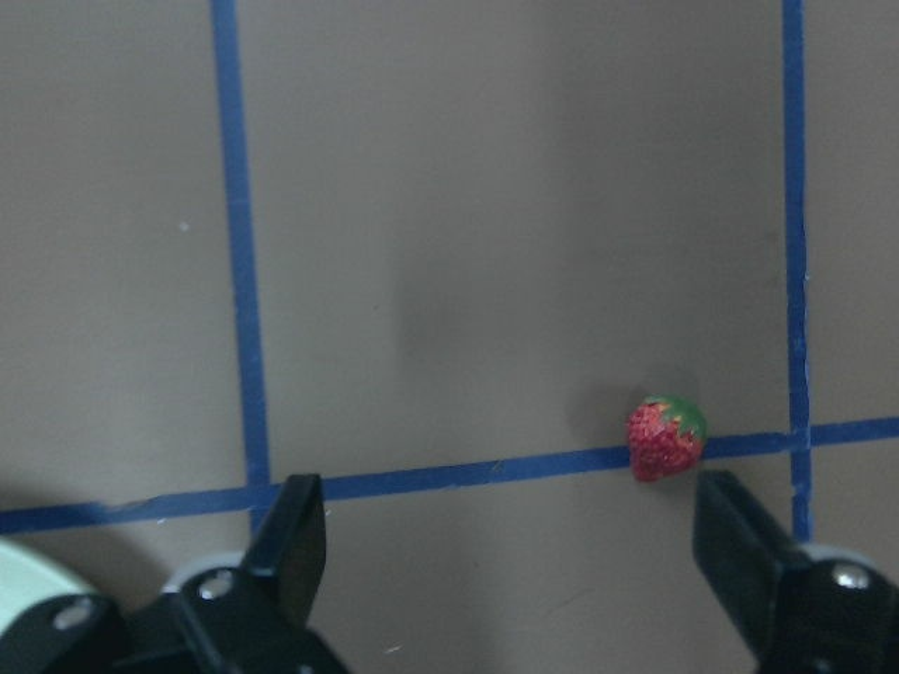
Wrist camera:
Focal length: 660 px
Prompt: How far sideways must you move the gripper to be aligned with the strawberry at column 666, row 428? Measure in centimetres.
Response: right by 6.8

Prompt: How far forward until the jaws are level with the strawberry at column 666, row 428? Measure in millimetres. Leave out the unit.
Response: 102

